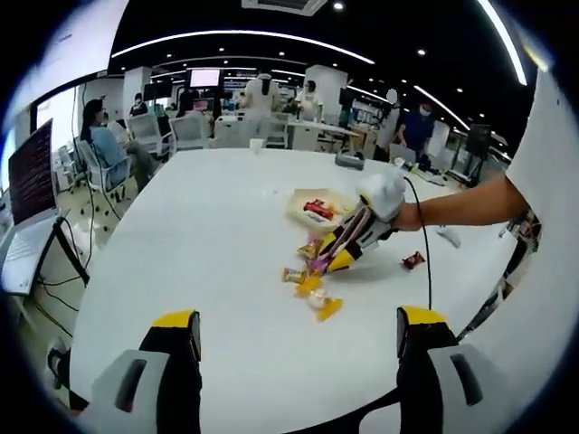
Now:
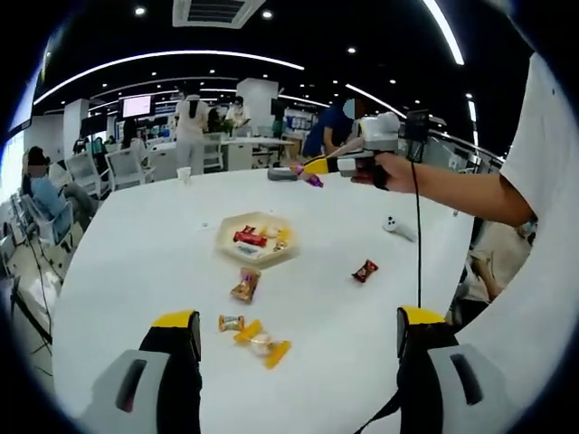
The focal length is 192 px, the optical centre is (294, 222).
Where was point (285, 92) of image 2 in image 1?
[354, 84]
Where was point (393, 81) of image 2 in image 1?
[460, 90]
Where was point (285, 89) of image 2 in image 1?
[354, 81]
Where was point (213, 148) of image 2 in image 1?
[280, 127]
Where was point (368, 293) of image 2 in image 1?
[414, 279]
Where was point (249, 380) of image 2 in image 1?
[300, 328]
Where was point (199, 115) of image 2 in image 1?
[271, 93]
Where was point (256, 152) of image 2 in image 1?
[321, 138]
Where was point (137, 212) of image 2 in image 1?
[207, 171]
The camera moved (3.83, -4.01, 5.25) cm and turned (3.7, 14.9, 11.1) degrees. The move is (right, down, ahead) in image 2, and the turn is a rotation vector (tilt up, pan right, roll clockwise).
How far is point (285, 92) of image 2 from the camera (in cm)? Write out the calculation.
In image 1: (354, 84)
Lens distortion: too large to triangulate
Depth by eye ≈ 496.2 cm
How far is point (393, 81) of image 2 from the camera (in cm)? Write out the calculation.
In image 1: (460, 90)
Lens distortion: too large to triangulate
Depth by eye ≈ 319.5 cm
